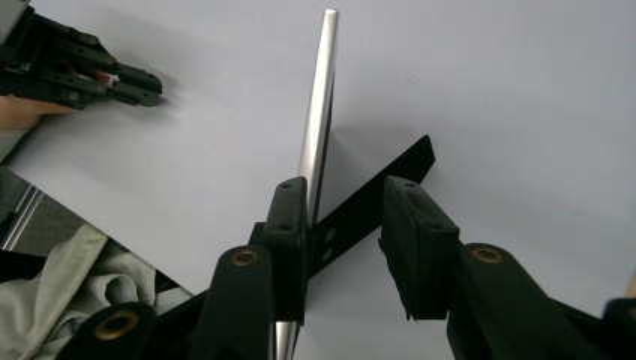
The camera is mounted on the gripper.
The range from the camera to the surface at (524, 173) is 0.250 meters.
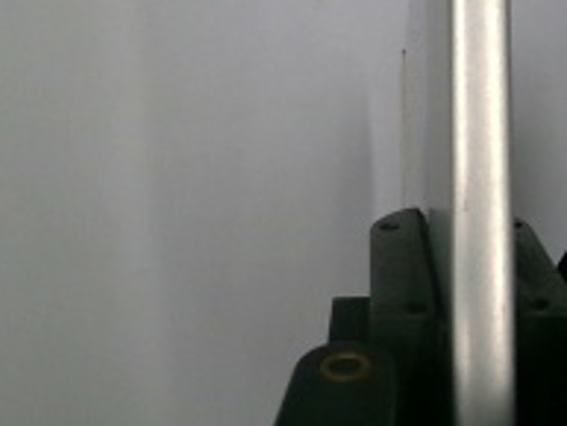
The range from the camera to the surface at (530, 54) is 0.247 meters.
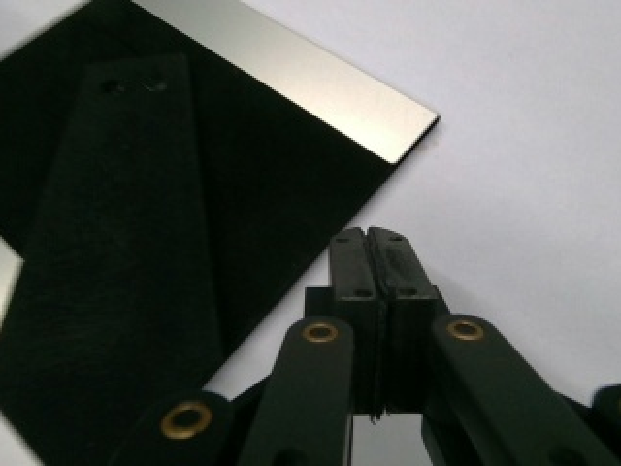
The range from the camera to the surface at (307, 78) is 0.172 meters.
